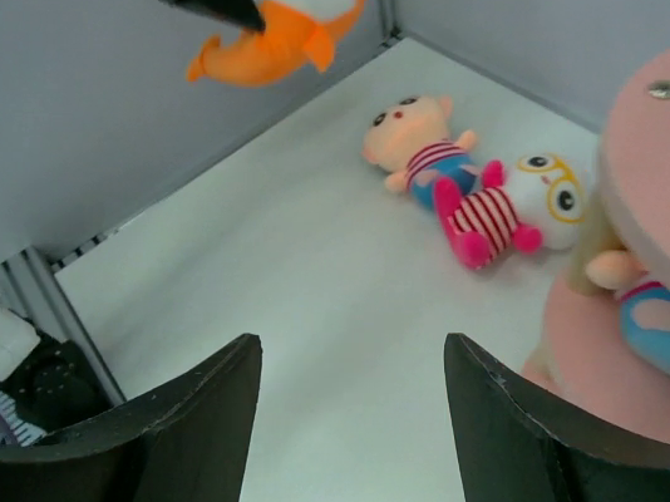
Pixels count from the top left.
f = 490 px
To reach the doll near (666,331), the hand has to go right.
The approach depth from the fingertips to the doll near (666,331) is about 68 millimetres.
